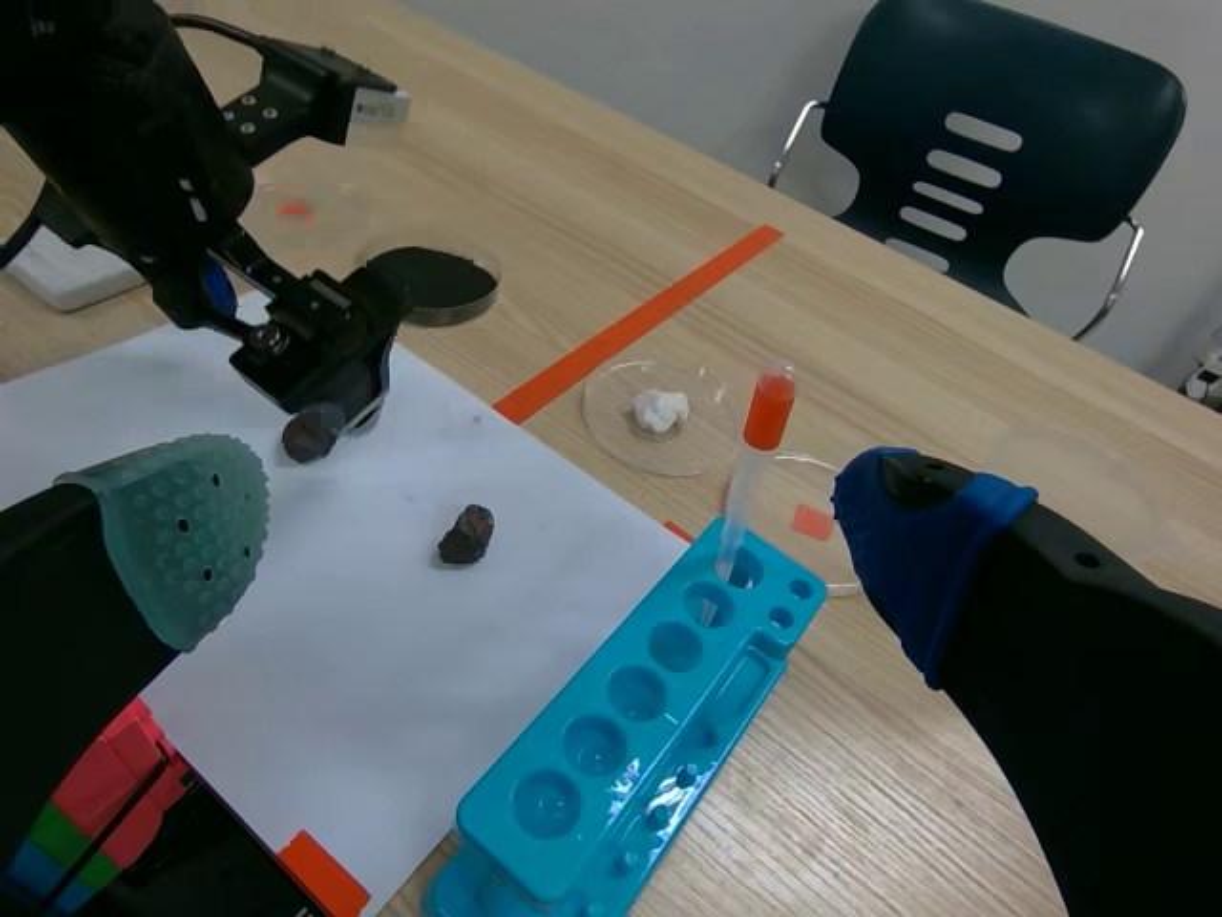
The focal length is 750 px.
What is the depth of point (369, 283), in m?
0.276
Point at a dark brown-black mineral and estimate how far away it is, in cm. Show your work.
Position in the image: (464, 543)
Edges: (449, 564), (489, 511)
Size in pixels = sqrt((489 - 449)**2 + (564 - 511)**2) = 66 px
True size ~ 2.9 cm
Depth = focal length * true size / size in pixels = 750 * 2.9 / 66 = 33.0 cm
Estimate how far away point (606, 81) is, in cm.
130.0
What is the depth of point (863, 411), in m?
0.471
